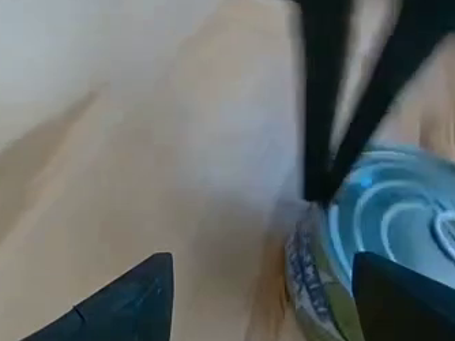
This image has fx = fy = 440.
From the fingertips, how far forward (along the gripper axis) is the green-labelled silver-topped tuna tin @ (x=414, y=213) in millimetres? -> The gripper's remaining advance to be level with the green-labelled silver-topped tuna tin @ (x=414, y=213) is 45 mm.
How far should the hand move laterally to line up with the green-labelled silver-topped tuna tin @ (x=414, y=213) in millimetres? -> Measured sideways from the fingers, the position of the green-labelled silver-topped tuna tin @ (x=414, y=213) is 54 mm right.
